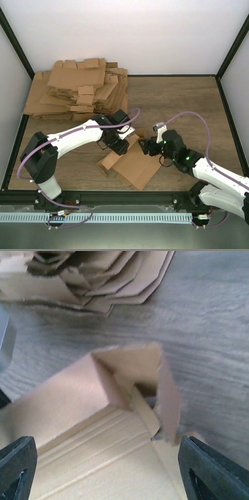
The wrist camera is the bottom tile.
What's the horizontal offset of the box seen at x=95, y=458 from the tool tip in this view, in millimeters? left: 13 millimeters
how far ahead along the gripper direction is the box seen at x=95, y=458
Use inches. roughly 3.4 inches
